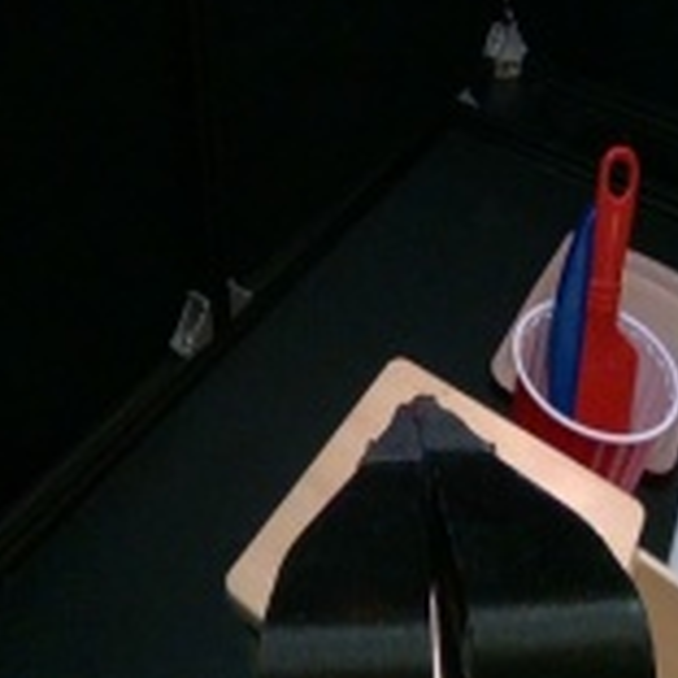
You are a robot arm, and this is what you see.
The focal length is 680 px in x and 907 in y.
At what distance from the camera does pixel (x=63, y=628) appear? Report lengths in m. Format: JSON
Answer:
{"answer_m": 0.410}
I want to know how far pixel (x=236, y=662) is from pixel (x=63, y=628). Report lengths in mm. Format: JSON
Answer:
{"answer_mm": 105}
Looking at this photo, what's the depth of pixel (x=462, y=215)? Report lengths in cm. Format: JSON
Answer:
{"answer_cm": 70.0}
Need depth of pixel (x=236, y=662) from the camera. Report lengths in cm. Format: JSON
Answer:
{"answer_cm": 39.9}
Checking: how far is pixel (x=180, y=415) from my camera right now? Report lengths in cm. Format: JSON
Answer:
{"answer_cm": 51.8}
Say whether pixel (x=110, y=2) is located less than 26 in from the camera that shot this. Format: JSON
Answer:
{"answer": true}
